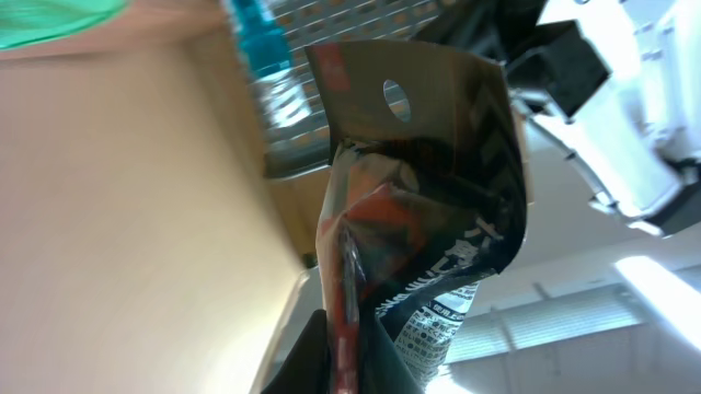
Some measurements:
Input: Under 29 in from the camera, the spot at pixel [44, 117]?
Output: Yes
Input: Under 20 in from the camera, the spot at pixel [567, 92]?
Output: Yes
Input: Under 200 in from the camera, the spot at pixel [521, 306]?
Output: Yes
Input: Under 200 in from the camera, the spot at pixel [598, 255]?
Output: Yes
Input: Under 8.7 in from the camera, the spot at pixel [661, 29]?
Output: No
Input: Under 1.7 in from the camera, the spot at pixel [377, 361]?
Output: No
